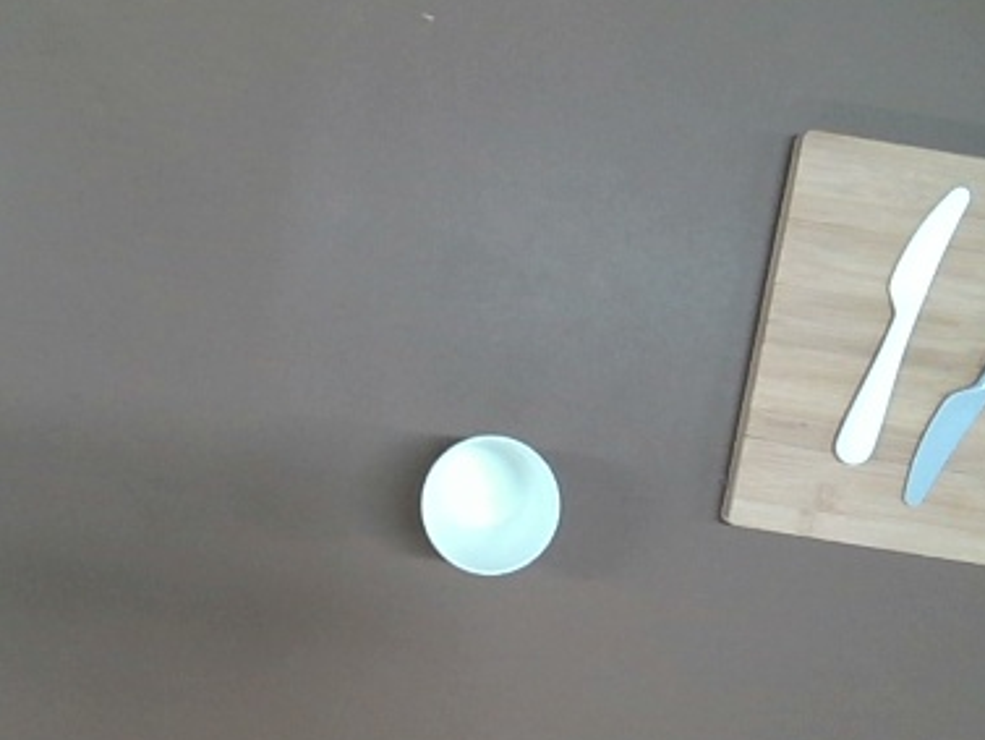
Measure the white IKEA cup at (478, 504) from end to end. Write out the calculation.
Real size ≈ 8.2 cm
Opposite edges: (421, 504), (557, 504)
Apparent size = 557 − 421 = 136 px
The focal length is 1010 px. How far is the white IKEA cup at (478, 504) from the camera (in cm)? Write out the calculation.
Distance from the camera = focal length × real size ÷ apparent size = 1010 × 8.2 ÷ 136 = 60.9 cm
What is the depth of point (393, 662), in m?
0.648
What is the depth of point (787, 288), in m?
0.602
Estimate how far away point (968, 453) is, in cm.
61.4
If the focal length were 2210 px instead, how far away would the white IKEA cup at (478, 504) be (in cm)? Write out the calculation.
Distance from the camera = focal length × real size ÷ apparent size = 2210 × 8.2 ÷ 136 = 133.2 cm
